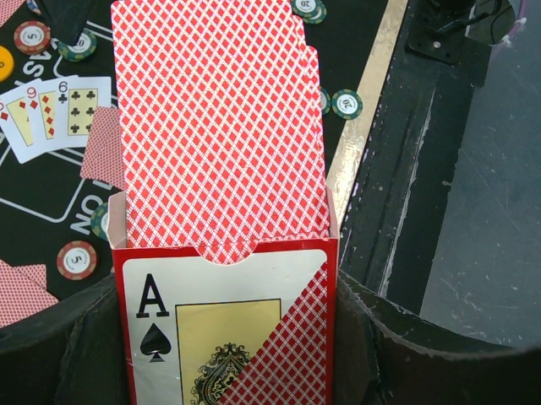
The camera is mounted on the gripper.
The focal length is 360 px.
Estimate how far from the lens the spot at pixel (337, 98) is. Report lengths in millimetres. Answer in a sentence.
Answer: In camera coordinates, the spot at pixel (337, 98) has a depth of 457mm.
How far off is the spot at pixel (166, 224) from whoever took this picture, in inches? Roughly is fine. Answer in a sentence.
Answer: From the viewpoint of this photo, the spot at pixel (166, 224) is 4in away.
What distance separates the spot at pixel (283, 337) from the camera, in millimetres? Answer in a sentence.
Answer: From where the picture was taken, the spot at pixel (283, 337) is about 108mm away.
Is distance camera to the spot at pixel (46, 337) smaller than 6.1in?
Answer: yes
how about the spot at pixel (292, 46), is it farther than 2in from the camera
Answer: yes
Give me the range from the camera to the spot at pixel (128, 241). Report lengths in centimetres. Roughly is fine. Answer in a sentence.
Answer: The spot at pixel (128, 241) has a depth from the camera of 10cm.
